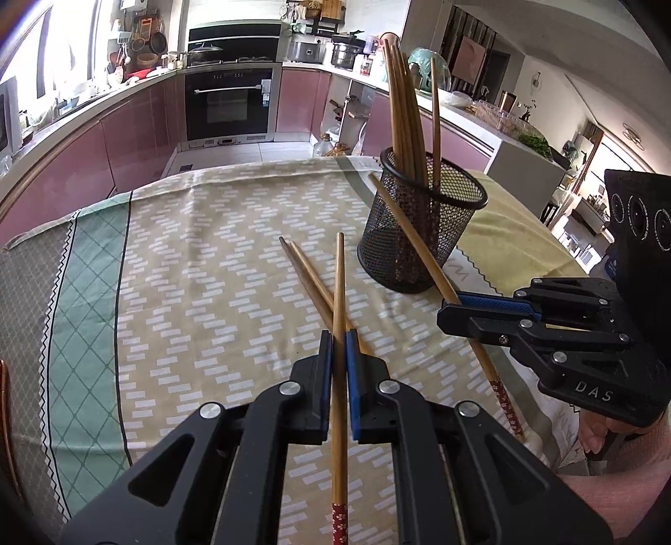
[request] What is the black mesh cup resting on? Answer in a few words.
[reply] The cloth-covered table.
[request] How much distance lies between pixel <310, 143> and the tablecloth at <189, 273>, point to point? [metres] Answer in JSON.
[reply] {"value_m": 2.37}
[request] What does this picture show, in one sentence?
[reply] Your gripper is holding a chopstick upright over a table with a patterned cloth, near a black mesh cup of chopsticks, with a kitchen in the background and another gripper at the right.
[request] Let me know the depth of the tablecloth at <189, 273>. [metres] Answer in JSON.
[reply] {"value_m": 0.19}
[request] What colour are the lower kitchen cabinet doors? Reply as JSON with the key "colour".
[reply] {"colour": "pink"}
[request] Find the real distance, not the image one, between pixel <171, 145> and pixel <306, 114>. [metres] Answer in JSON.
[reply] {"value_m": 1.24}
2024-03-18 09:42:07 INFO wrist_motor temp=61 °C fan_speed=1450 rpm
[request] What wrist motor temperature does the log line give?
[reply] The log gives a wrist motor temperature of 61 °C.
